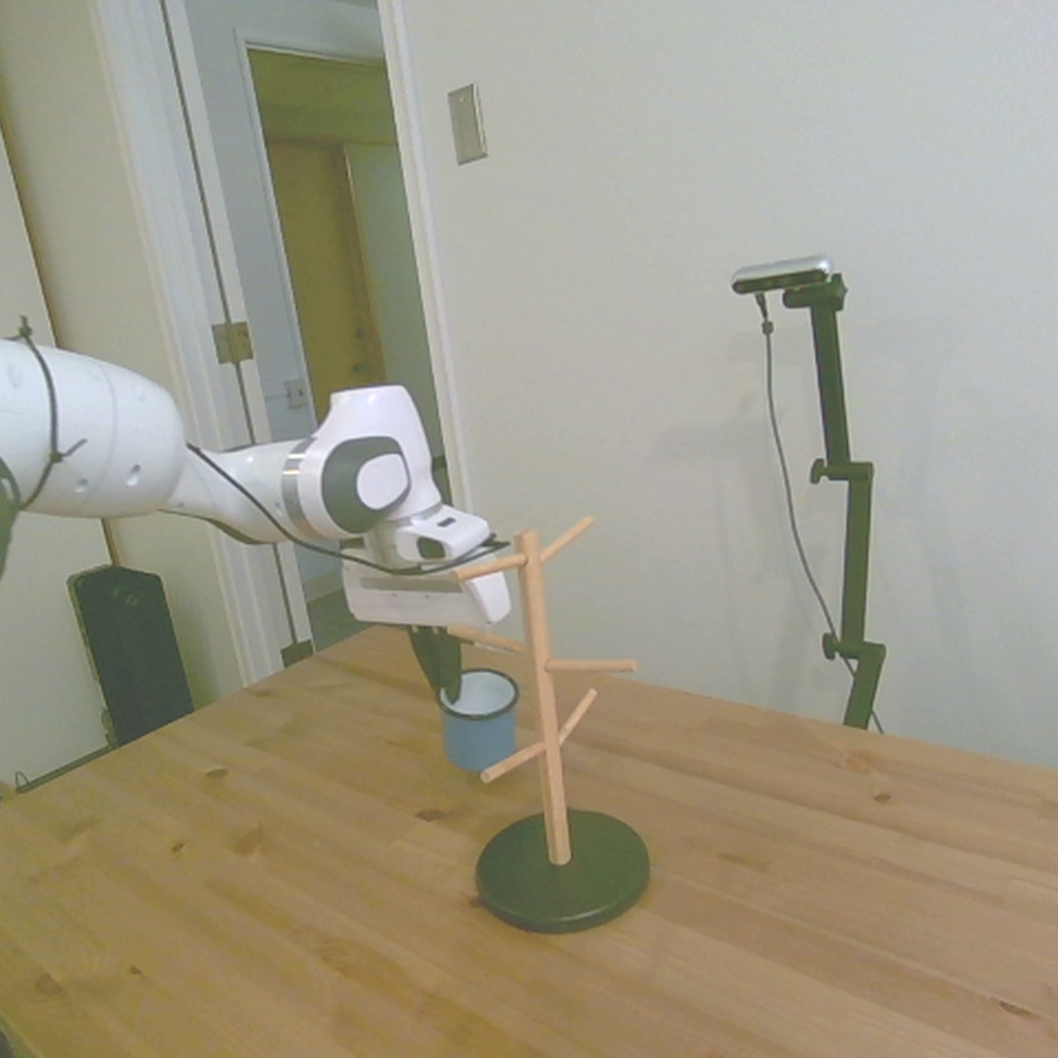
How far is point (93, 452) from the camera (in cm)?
54.5
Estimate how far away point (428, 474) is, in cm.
86.6
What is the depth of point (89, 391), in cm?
54.3
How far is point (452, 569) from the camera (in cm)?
84.1
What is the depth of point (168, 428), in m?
0.589
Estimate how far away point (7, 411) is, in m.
0.501
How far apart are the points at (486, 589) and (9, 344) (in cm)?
45.5
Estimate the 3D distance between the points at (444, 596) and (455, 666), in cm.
9.9
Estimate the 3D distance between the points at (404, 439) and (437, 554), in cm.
11.4
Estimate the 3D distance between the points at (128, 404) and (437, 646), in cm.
44.3
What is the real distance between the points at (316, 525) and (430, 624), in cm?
19.5
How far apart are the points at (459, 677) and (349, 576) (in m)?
0.162
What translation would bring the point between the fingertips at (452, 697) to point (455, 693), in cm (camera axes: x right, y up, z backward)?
0.3, 0.7, 1.1
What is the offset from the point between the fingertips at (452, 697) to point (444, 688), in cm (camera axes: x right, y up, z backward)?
-0.9, 1.2, 1.5
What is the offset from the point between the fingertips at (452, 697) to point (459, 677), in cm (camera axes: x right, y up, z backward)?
0.8, 2.3, 0.8
